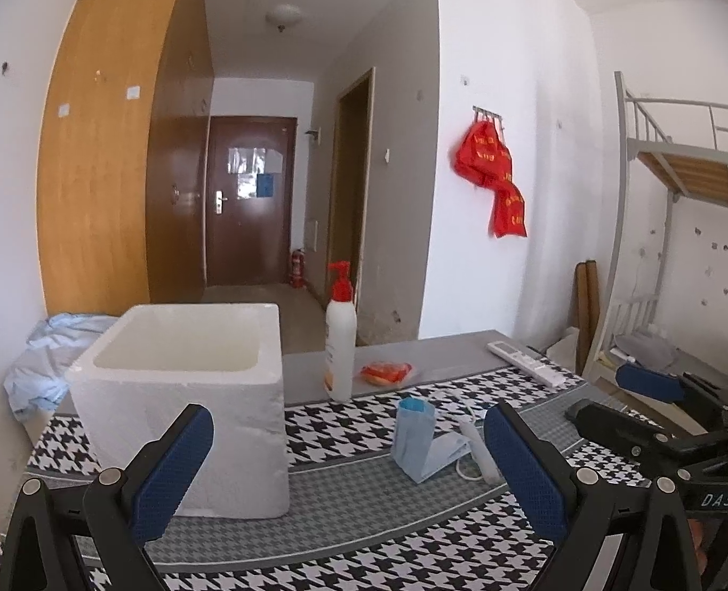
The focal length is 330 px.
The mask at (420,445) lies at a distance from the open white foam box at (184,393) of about two hundred thirty-one millimetres.
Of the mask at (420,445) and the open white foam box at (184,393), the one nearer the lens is the open white foam box.
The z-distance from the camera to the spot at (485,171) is one thousand three hundred ninety-two millimetres.
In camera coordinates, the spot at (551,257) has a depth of one thousand eight hundred ninety-five millimetres.
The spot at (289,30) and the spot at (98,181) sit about two thousand one hundred eight millimetres from each other.
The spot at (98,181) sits nine hundred seventy-one millimetres from the camera.
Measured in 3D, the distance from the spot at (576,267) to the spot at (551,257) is three hundred sixty-two millimetres.
